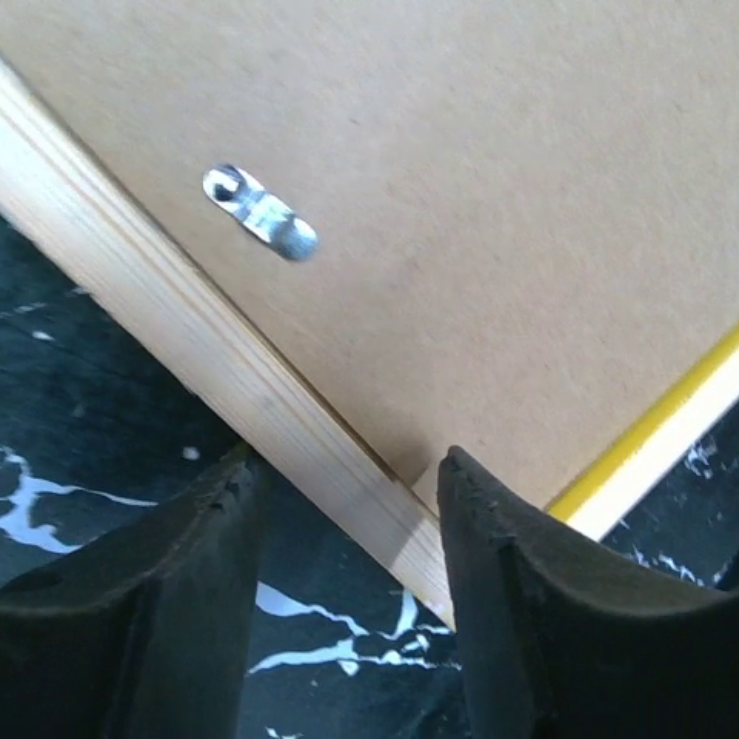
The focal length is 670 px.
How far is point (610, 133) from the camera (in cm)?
15.6
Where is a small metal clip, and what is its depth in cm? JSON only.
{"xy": [234, 188], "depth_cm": 12.7}
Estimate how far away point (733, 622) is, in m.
0.039
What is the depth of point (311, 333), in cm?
14.4
